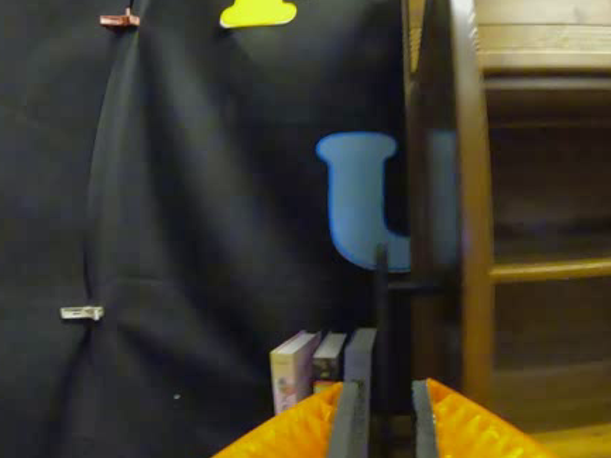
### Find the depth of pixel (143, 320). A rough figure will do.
approximately 0.95 m

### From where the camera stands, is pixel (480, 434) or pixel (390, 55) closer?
pixel (480, 434)

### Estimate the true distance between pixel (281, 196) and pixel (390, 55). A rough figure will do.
approximately 0.42 m

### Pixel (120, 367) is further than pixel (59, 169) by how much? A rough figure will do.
approximately 0.14 m

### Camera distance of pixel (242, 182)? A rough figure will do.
approximately 0.94 m

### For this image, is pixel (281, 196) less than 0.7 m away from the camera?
no

